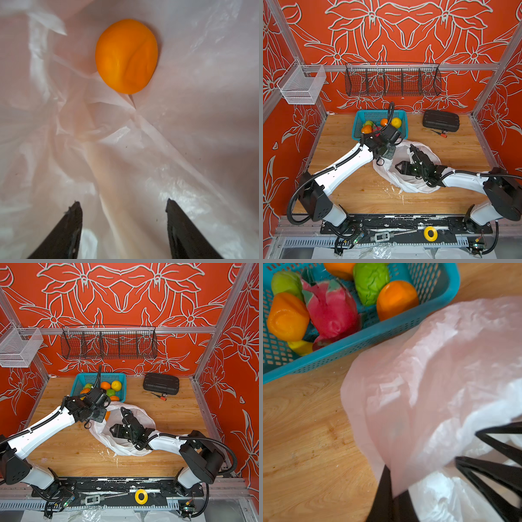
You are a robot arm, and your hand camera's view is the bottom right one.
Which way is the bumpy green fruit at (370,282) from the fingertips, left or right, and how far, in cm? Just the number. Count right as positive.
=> -3.3
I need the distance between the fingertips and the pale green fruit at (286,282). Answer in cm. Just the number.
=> 34.7
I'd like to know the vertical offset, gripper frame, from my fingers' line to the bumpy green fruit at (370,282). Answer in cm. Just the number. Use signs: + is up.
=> 12.6
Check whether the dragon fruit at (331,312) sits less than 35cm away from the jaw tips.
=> Yes
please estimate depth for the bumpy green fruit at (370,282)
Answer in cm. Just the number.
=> 25.1
